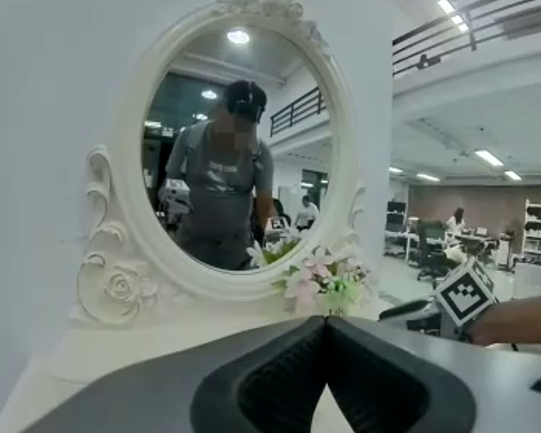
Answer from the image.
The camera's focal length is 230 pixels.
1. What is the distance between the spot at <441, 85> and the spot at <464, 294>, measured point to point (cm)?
275.2cm
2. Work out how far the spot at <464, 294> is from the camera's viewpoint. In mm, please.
250mm
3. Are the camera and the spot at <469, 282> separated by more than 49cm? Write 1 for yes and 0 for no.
0
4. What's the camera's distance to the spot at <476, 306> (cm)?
23.6cm
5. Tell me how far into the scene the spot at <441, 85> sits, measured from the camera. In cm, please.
189.1cm
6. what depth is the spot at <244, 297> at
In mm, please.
485mm
